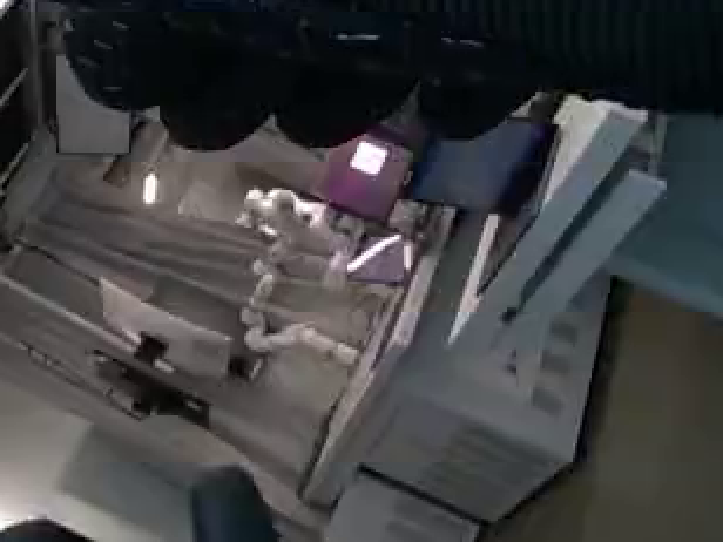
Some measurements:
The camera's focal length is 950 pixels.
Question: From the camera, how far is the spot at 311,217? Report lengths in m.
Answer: 3.711

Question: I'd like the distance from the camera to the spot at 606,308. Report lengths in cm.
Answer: 362.8

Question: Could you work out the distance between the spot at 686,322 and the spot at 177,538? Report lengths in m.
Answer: 2.357

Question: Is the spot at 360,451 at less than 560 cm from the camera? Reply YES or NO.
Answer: YES

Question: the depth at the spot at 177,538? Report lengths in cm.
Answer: 410.8

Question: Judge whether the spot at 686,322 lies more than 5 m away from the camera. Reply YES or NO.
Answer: NO

